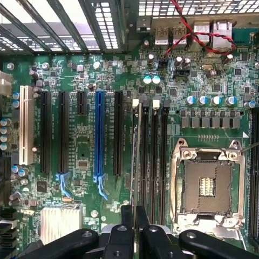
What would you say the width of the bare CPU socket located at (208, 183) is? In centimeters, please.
4.8 cm

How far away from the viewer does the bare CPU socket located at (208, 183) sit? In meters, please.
0.226 m

